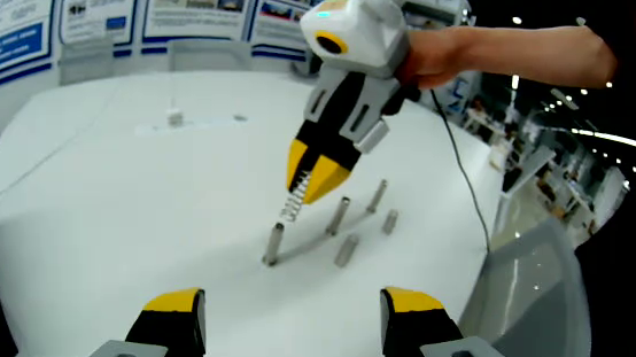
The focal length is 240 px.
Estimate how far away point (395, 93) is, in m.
0.17
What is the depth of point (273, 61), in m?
2.42
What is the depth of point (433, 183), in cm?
52.7
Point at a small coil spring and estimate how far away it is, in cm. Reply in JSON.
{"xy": [293, 203], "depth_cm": 22.5}
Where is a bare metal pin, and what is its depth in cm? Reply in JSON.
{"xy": [344, 201], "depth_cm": 28.8}
